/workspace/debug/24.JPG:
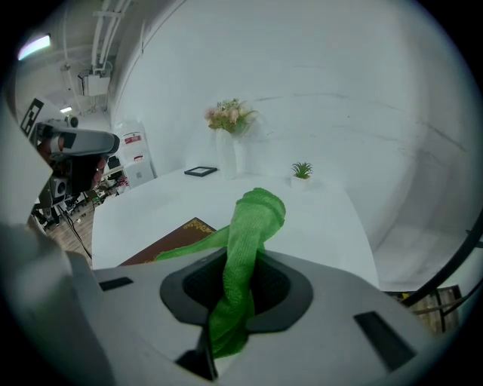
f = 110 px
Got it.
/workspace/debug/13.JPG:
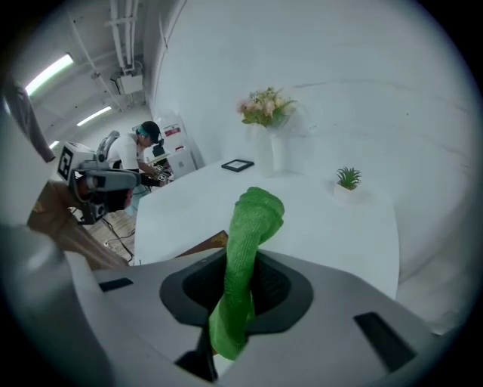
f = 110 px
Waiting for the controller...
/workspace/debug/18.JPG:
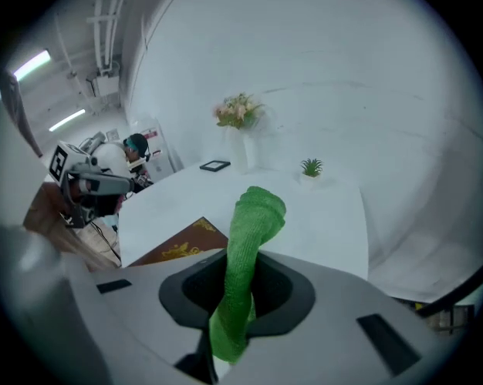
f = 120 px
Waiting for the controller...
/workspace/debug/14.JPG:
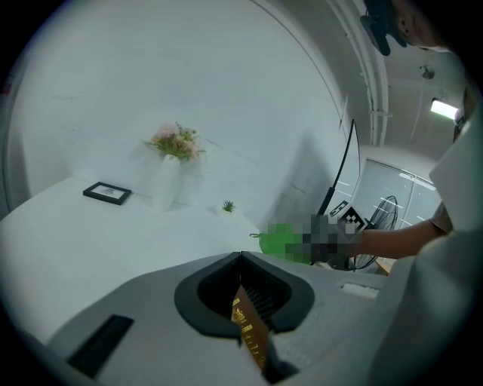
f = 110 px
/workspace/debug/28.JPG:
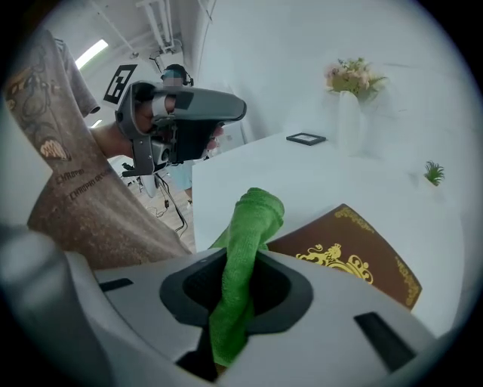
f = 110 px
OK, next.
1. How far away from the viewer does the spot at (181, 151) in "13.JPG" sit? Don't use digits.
Forty-eight inches
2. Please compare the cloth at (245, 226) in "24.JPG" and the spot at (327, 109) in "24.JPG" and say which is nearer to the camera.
The cloth at (245, 226) in "24.JPG"
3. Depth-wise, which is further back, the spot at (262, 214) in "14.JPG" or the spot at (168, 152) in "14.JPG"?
The spot at (262, 214) in "14.JPG"
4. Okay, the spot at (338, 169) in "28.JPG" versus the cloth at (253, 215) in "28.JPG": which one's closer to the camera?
The cloth at (253, 215) in "28.JPG"
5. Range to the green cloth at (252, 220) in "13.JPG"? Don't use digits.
Four inches
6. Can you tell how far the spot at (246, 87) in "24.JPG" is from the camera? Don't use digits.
Fourteen inches
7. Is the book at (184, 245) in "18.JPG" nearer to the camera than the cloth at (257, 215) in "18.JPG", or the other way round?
The cloth
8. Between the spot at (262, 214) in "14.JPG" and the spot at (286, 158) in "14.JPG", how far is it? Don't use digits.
Seventeen inches
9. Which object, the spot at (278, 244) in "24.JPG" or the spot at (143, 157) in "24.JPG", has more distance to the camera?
The spot at (143, 157) in "24.JPG"
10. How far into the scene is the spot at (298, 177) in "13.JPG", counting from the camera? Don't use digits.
Sixteen inches
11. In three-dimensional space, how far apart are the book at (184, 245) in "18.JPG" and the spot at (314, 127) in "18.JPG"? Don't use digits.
Eighteen inches
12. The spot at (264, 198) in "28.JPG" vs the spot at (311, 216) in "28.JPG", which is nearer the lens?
The spot at (264, 198) in "28.JPG"
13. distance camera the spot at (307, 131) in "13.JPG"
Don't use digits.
Thirteen inches
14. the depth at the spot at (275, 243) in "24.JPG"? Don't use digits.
Seven inches
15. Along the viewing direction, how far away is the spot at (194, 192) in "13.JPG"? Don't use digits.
Eighteen inches
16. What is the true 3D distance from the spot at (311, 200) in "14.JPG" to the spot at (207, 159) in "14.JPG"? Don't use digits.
Forty-nine inches
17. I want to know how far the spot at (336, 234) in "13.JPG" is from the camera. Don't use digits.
Eight inches
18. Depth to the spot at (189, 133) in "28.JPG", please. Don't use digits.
Six inches
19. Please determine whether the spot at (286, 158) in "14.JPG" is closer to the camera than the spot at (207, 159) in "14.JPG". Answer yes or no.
No
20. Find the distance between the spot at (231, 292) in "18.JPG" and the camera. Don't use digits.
Three inches
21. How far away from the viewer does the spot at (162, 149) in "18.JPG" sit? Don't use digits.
Forty-six inches
